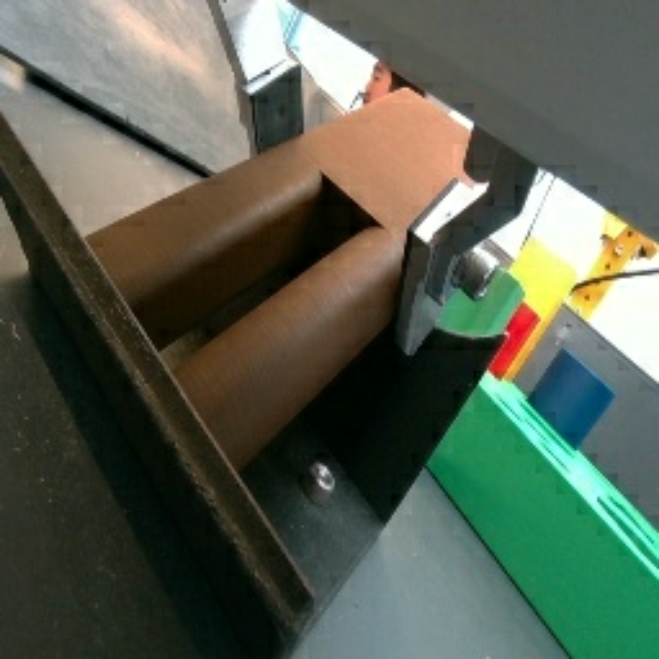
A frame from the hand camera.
Q1. farther from camera: the peg at pixel (230, 335) than pixel (330, 410)?
A: No
B: Yes
A1. A

Q2. Which lies at a shorter distance from the camera: pixel (469, 209) or pixel (65, 547)?
A: pixel (65, 547)
B: pixel (469, 209)
A2. A

Q3. Which one is closer up, pixel (333, 631) or pixel (454, 78)?
A: pixel (333, 631)
B: pixel (454, 78)
A3. B

Q4. How much distance separates the camera from pixel (124, 510)?
A: 3.7 inches
B: 6.5 inches
C: 1.2 inches
D: 2.1 inches
A4. A

Q5. Roughly how far is pixel (124, 510) from pixel (330, 410) in the actual scene?
A: 1.9 inches
B: 3.3 inches
A5. B

Q6. Estimate how far from the lens pixel (32, 516) is.
A: 2.2 inches
B: 3.1 inches
A6. B

Q7. How much is the distance from the peg at pixel (230, 335) to pixel (454, 78)?
A: 0.6 inches
B: 2.6 inches
C: 1.6 inches
D: 1.0 inches
A7. B

Q8. Distance from pixel (469, 209) to pixel (333, 631)?
A: 1.2 inches
B: 1.7 inches
C: 2.5 inches
D: 3.7 inches
A8. D

